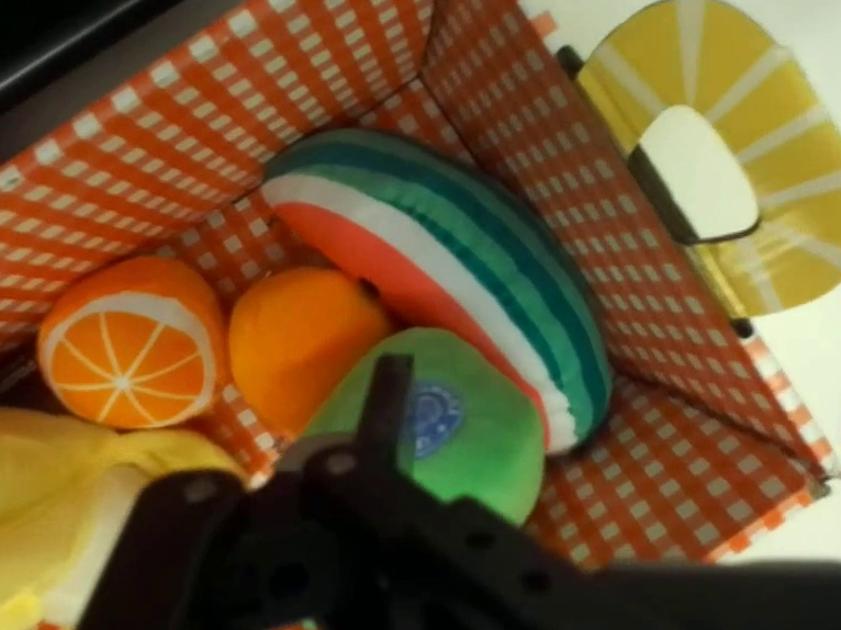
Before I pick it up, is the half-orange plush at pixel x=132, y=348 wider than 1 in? Yes
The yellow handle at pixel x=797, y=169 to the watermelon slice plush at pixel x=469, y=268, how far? 3.4 in
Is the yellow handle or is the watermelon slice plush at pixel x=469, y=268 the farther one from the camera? The watermelon slice plush
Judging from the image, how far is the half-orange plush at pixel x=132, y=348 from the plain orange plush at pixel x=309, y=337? 2.0 in
